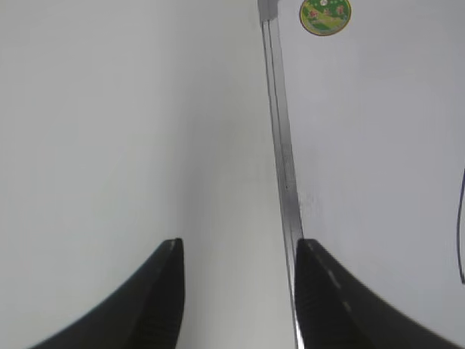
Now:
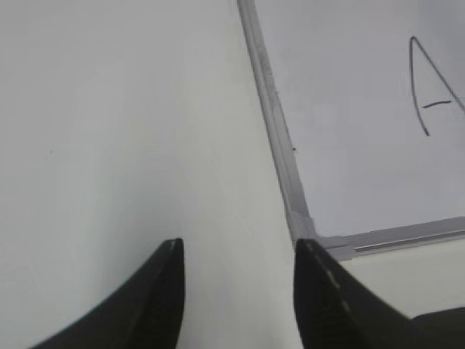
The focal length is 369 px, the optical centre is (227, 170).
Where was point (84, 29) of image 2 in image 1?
[72, 102]
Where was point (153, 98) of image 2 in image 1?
[138, 207]
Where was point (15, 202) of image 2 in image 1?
[10, 326]
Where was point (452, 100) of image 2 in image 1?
out of view
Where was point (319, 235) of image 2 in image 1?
out of view
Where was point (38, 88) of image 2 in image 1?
[28, 185]
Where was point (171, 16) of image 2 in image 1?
[164, 85]
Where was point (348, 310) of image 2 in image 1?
on the gripper
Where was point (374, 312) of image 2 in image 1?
on the gripper
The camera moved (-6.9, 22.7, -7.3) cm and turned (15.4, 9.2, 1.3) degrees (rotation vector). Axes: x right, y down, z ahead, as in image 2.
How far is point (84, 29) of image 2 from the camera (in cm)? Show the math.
Match in image 1: (72, 102)
Lens distortion: small
With the camera's turn undone = (72, 102) rotated by (-15.4, -9.2, -1.3) degrees = (-2, 205)
Shift in y = 205 - 29 = 176 px
Pixels from centre = 205 - 170 = 35 px
Depth = (focal length * move down - pixels from centre * move ahead) / shift = (369 * 22.7 - 35 * (-7.3)) / 176 = (8376.3 - (-255.5)) / 176 = 8631.8 / 176 = 49.0 cm
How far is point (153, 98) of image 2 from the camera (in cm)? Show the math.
Match in image 1: (138, 207)
Lens distortion: small
With the camera's turn undone = (138, 207) rotated by (-15.4, -9.2, -1.3) degrees = (65, 321)
Shift in y = 321 - 98 = 223 px
Pixels from centre = 321 - 170 = 151 px
Depth = (focal length * move down - pixels from centre * move ahead) / shift = (369 * 22.7 - 151 * (-7.3)) / 223 = (8376.3 - (-1102.3)) / 223 = 9478.6 / 223 = 42.5 cm
